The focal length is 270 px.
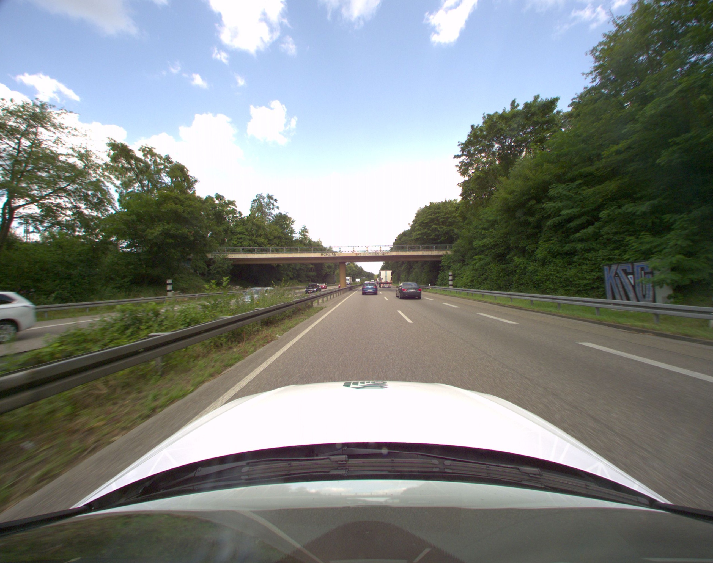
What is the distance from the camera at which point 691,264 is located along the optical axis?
9.23 metres

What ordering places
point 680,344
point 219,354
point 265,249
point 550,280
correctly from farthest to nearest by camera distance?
point 265,249, point 550,280, point 680,344, point 219,354

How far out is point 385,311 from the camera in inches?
535

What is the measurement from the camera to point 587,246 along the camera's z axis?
13691 mm

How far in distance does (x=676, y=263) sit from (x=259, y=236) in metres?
50.6

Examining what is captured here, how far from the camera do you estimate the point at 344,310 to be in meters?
14.0

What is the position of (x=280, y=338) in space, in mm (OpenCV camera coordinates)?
(-2159, 1549, 7156)

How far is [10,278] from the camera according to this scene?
14.8 metres

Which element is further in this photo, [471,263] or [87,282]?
[471,263]

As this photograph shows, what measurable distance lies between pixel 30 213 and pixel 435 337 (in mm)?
23435

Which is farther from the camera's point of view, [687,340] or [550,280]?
[550,280]

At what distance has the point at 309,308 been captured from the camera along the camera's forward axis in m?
14.8

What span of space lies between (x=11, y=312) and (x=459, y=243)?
37.1m

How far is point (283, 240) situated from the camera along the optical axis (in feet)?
185

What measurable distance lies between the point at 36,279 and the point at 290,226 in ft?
184

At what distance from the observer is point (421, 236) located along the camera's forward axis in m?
48.0

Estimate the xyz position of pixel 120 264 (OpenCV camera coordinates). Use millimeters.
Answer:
(-21375, -1374, 23607)

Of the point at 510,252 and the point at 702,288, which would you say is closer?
the point at 702,288

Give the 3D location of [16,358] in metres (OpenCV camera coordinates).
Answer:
(-4.63, 1.04, 3.58)

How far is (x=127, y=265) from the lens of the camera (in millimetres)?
24941

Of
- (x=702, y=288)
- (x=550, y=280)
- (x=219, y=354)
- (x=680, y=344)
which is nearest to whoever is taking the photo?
(x=219, y=354)

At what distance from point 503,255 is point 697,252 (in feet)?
44.3

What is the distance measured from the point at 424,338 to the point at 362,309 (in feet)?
24.9
